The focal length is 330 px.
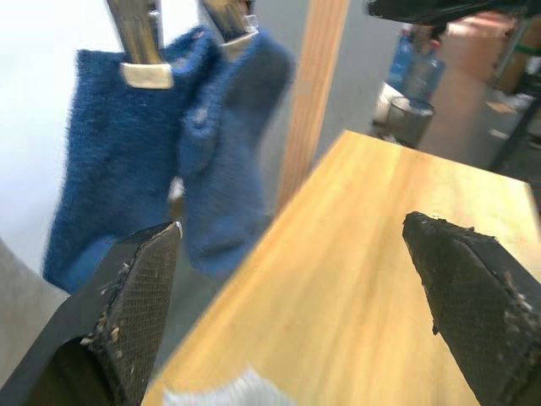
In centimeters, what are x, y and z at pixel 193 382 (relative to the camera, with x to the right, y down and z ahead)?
(-5.4, 12.9, 23.9)

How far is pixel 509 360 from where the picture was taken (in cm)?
6.2

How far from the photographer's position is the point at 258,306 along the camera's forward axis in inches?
11.52

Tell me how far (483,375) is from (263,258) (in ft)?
0.900

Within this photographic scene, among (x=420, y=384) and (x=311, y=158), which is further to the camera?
(x=311, y=158)

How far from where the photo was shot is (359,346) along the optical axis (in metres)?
0.270

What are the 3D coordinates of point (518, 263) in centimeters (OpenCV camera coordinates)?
(5.2, 1.2, 6.9)

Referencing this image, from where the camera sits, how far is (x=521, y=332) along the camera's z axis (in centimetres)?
5.9

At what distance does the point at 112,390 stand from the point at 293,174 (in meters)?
0.465

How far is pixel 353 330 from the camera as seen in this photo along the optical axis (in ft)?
0.922

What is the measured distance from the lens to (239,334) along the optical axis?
0.270 meters

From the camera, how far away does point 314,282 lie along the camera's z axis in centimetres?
31.8

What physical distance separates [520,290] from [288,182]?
1.524 feet

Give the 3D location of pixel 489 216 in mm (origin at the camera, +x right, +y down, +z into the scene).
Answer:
(289, 15, 431)

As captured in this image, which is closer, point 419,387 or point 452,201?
point 419,387

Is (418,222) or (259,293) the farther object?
(259,293)

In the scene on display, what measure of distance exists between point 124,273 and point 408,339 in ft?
0.906

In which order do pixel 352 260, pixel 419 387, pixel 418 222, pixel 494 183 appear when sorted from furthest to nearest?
pixel 494 183 → pixel 352 260 → pixel 419 387 → pixel 418 222

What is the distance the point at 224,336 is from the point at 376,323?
131 mm

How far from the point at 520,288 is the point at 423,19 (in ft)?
0.433

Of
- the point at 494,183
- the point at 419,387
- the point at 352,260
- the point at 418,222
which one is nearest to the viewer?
the point at 418,222

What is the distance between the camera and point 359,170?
49.4cm

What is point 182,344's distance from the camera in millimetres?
260
